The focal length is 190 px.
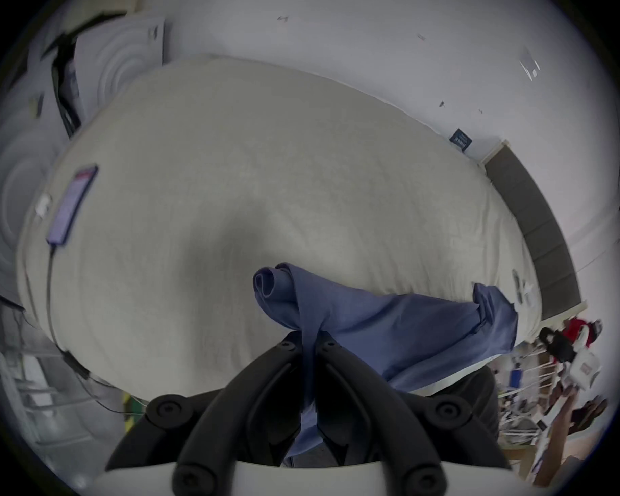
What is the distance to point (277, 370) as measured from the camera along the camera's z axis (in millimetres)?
67

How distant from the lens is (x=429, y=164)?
47.6cm

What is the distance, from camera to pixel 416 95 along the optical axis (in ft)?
2.511

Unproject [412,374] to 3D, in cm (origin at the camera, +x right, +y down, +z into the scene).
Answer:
(15.0, 18.6, 21.6)

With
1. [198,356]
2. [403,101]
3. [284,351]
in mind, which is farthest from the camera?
[403,101]

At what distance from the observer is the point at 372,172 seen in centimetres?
36.5

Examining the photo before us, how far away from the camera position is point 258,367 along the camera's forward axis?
2.66 inches

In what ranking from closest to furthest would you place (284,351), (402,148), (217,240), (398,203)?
(284,351) < (217,240) < (398,203) < (402,148)

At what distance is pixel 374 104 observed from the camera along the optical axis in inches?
23.43

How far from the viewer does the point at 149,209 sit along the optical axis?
0.220 metres

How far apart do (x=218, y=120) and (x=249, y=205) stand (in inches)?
9.79

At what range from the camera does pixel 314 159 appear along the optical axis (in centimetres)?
33.5

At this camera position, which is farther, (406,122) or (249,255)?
(406,122)

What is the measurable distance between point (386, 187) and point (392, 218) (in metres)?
0.075

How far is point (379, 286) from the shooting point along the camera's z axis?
0.871 feet

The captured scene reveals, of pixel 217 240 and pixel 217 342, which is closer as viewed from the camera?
pixel 217 342

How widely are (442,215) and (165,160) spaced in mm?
594

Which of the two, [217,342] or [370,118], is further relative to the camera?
[370,118]

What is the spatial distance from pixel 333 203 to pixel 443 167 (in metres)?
0.499

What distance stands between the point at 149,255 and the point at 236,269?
0.424 feet

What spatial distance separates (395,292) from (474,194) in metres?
0.589

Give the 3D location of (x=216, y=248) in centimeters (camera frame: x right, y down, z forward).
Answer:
(-12.0, 0.0, 22.9)

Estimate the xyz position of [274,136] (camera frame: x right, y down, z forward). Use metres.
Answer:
(-0.071, -0.223, 0.338)
